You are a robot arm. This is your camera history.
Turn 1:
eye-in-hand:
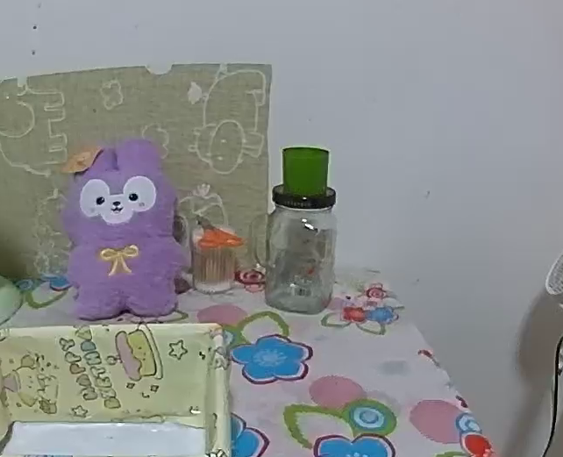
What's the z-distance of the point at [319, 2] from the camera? around 0.663 metres
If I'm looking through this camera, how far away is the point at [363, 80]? around 0.702 metres
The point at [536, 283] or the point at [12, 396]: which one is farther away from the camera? the point at [536, 283]
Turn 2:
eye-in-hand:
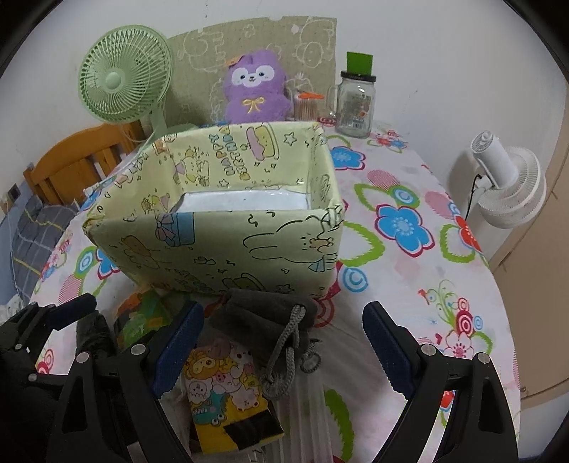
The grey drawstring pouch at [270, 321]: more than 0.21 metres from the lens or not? no
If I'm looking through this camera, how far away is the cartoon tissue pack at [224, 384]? around 0.111 metres
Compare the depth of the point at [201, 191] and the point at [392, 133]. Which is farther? the point at [392, 133]
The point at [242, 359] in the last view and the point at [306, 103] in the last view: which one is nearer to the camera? the point at [242, 359] in the last view
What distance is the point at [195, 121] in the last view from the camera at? around 0.509 metres
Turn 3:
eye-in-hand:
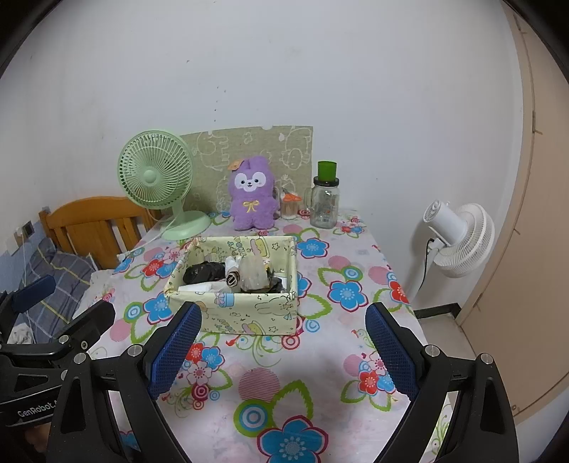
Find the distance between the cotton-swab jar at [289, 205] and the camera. around 0.655 metres
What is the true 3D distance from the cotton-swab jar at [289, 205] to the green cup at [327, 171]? around 0.162 metres
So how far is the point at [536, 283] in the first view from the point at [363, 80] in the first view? around 0.436 metres
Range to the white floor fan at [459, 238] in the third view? around 0.566 metres
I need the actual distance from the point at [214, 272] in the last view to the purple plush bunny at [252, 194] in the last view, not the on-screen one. around 0.315 metres
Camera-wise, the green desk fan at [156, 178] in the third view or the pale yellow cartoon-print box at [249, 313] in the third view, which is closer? the pale yellow cartoon-print box
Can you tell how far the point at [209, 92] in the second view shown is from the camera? around 0.447 metres
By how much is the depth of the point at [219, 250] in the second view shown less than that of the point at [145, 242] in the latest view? 0.460 metres
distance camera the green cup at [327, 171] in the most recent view around 0.549 metres
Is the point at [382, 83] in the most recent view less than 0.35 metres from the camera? no
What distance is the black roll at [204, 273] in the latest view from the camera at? around 0.327 metres
